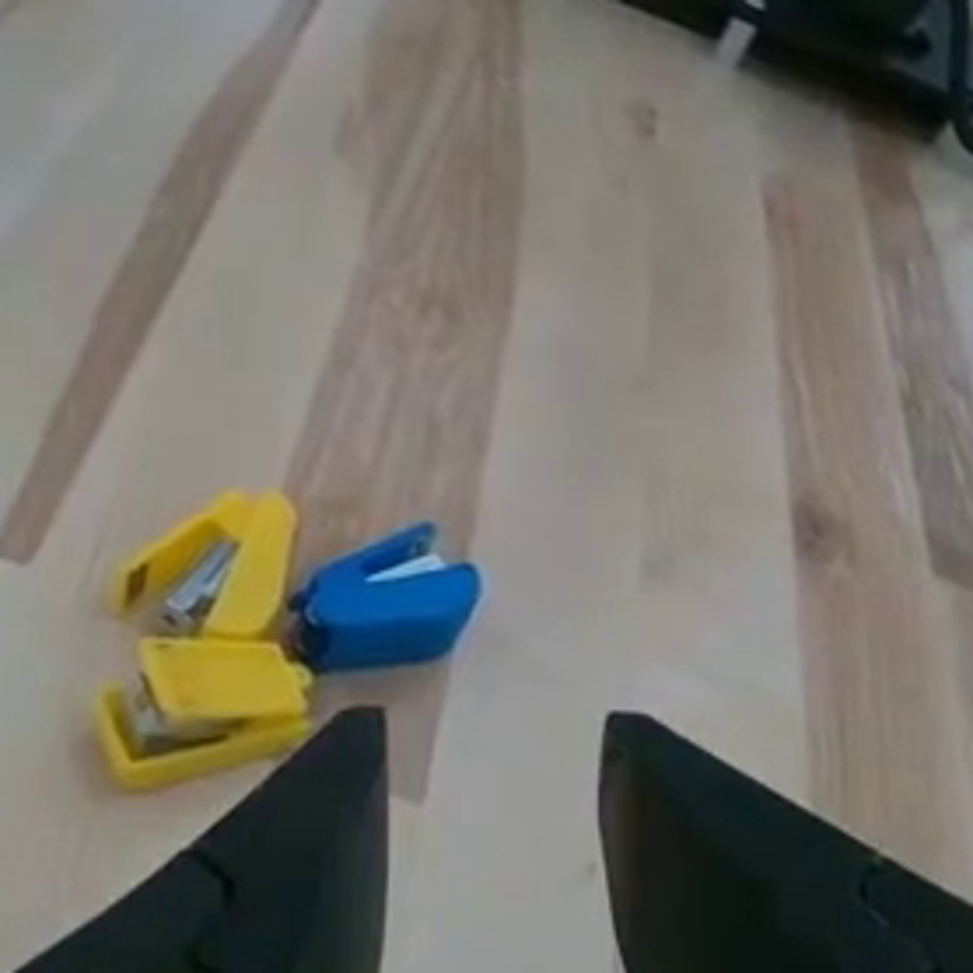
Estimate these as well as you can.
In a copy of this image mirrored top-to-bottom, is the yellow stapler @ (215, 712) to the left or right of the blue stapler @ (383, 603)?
Left
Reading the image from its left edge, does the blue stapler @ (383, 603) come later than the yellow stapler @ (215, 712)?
Yes
